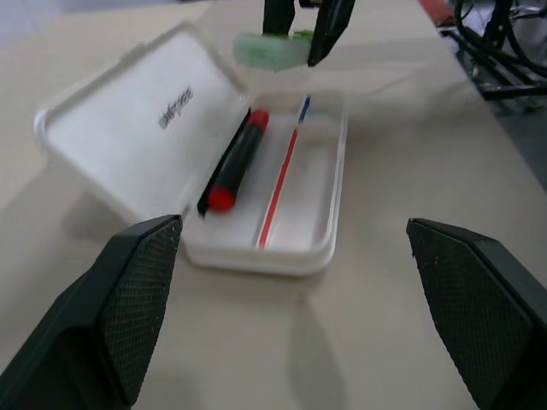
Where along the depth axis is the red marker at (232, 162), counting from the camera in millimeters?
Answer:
244 millimeters
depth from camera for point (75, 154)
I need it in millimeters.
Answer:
171 millimeters
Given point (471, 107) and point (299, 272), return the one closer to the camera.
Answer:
point (299, 272)
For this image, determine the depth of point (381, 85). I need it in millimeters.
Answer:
339 millimeters
